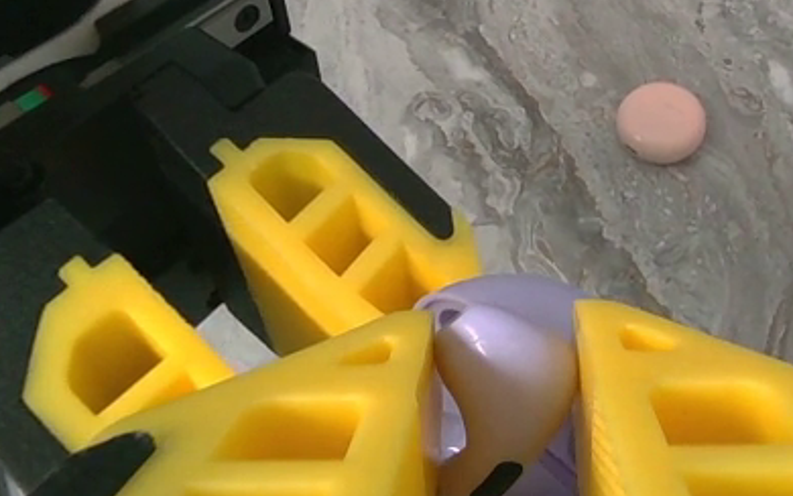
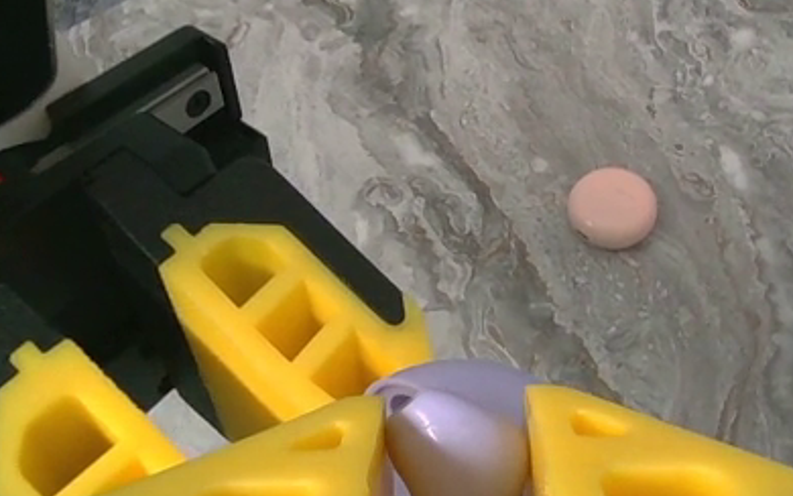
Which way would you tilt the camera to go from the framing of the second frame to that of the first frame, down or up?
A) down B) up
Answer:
A
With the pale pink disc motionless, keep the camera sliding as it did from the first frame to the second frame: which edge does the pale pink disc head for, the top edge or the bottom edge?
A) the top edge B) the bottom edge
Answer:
B
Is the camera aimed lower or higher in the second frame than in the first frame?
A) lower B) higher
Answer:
B
